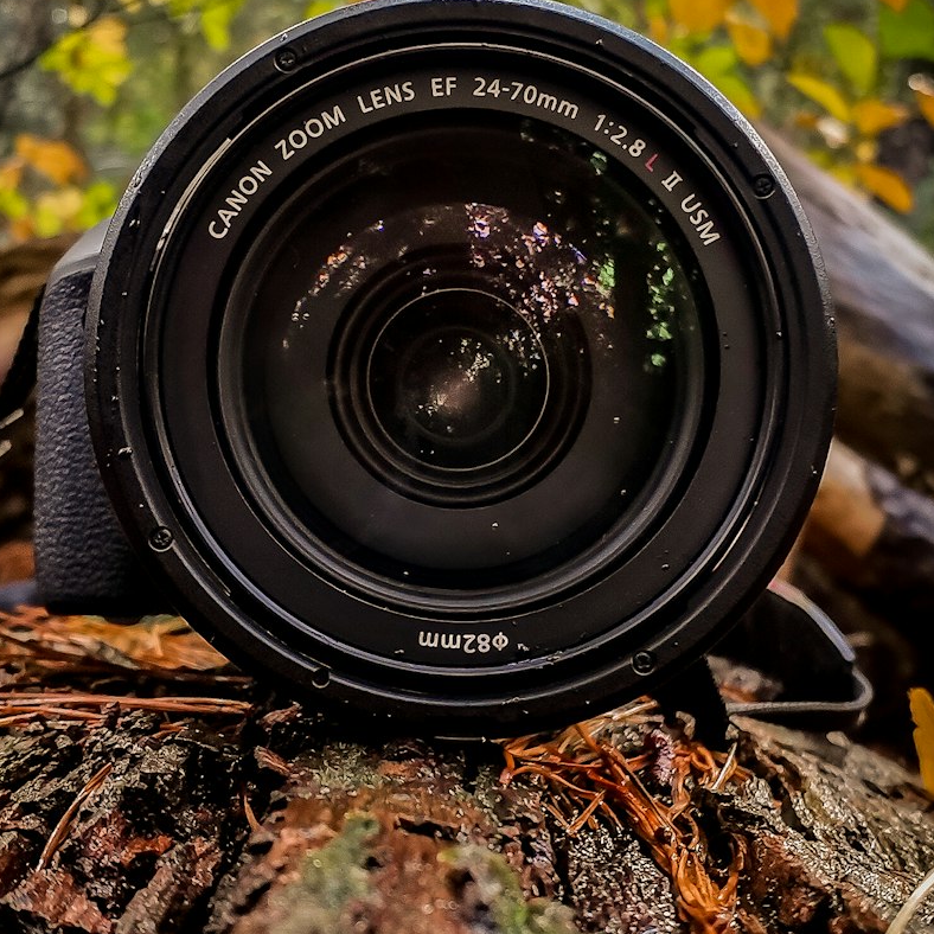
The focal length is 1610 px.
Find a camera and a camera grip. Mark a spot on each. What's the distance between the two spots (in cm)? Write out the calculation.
Camera: pixel (439, 364), depth ≈ 23.4 cm
Camera grip: pixel (74, 473), depth ≈ 25.7 cm
Offset across the image ≈ 6.0 cm
Depth offset = 25.7 - 23.4 = 2.3 cm
Total distance = √(offset across the image² + depth offset²) = √(6.0² + 2.3²) = 6.4 cm
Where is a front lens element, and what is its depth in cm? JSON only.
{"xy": [464, 353], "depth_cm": 23.4}
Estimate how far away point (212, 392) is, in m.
0.22
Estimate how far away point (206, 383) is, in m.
0.22
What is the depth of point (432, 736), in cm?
21.6
